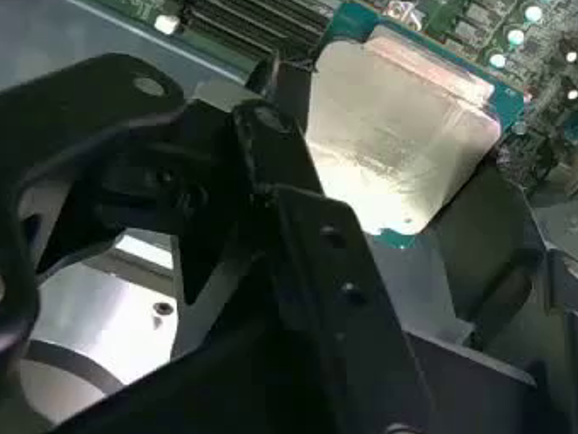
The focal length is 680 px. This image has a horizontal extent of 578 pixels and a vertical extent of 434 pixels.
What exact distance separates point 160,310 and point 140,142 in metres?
0.366

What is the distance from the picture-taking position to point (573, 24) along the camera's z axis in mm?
313

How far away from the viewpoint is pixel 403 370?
0.071m

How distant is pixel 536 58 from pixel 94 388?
29.3 cm

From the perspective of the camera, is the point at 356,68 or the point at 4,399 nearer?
the point at 4,399

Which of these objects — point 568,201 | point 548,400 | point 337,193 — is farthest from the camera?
point 568,201

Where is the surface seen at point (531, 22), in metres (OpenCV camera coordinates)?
(0.118, -0.094, 0.314)

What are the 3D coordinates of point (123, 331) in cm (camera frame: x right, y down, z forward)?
(-10.0, 6.9, 42.6)

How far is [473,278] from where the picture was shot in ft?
0.438

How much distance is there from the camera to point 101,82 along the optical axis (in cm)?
9.7

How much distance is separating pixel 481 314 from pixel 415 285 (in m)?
0.174

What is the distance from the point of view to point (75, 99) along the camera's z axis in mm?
92

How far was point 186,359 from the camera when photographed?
0.073m

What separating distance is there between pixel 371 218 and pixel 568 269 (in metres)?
0.053

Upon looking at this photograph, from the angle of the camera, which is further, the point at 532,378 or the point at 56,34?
the point at 56,34

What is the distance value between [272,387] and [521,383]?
0.037 metres

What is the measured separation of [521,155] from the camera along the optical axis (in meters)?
0.365

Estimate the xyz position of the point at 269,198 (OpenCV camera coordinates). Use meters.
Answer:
(-0.002, -0.003, 0.091)

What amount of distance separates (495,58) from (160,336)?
0.275 metres

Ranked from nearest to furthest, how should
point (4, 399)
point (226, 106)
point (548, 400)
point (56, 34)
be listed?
point (4, 399)
point (548, 400)
point (226, 106)
point (56, 34)

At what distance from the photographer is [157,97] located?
10.1 cm

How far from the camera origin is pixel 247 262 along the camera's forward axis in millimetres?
94

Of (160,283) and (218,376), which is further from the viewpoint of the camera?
(160,283)
